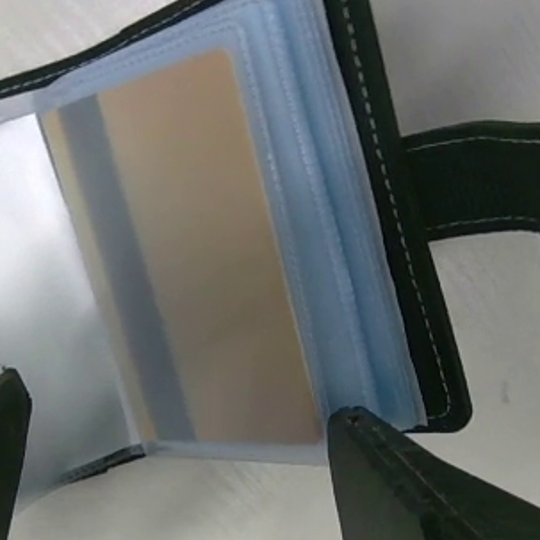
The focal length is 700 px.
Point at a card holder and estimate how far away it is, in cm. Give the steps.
Location: (164, 223)
Edges: (53, 66), (218, 455)
Span in the image = √((218 − 53)² + (455 − 66)²) = 423 px
Actual span ≈ 10.2 cm
Depth = focal length × actual span ÷ span in the image = 700 × 10.2 ÷ 423 = 16.9 cm
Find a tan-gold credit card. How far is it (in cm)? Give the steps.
Location: (152, 155)
Edges: (133, 81), (236, 441)
Span in the image = √((236 − 133)² + (441 − 81)²) = 374 px
Actual span ≈ 8.3 cm
Depth = focal length × actual span ÷ span in the image = 700 × 8.3 ÷ 374 = 15.5 cm
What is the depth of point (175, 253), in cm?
15.5
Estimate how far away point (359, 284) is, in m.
0.139
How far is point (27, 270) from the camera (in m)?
0.173
